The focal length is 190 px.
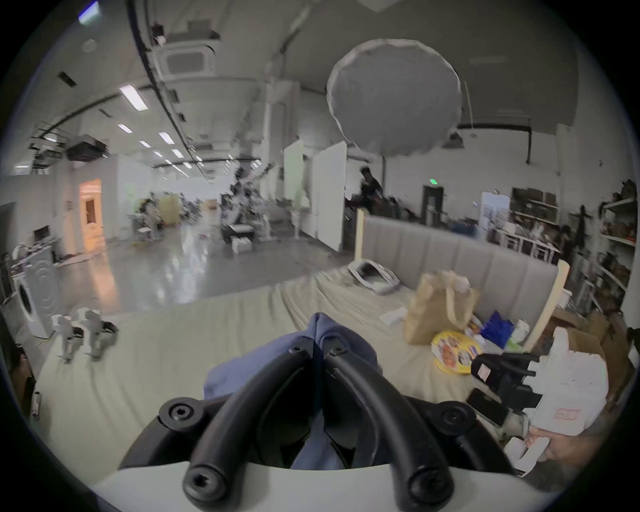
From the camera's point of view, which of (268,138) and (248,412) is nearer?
(248,412)

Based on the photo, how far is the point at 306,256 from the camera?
9.933 feet

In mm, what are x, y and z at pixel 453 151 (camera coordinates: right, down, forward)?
(4728, -3734, 5005)

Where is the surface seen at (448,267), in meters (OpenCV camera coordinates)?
(0.598, 0.055, 0.753)

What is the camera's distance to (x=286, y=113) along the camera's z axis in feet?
15.899

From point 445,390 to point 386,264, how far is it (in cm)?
78.1

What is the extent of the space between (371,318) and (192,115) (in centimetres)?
802.7

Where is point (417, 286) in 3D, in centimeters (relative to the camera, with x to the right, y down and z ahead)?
(51.1, 15.9, 90.8)

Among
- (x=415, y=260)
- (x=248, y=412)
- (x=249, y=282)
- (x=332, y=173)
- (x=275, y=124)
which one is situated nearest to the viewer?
(x=248, y=412)

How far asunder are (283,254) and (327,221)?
931 millimetres

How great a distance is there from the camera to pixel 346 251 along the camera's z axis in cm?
331.8

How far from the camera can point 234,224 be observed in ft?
11.941

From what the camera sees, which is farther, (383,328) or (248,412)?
(383,328)

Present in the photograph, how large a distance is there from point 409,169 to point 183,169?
8972 millimetres

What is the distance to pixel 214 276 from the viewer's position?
2253 mm

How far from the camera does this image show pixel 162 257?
282.8cm

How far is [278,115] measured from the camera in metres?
4.769

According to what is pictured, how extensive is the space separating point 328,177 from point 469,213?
17.666ft

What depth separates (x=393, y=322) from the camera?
2.282 feet

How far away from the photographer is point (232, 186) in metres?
3.392

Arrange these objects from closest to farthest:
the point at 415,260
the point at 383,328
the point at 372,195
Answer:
the point at 383,328, the point at 415,260, the point at 372,195

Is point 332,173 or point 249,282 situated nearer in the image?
point 249,282

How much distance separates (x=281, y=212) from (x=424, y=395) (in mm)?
5201
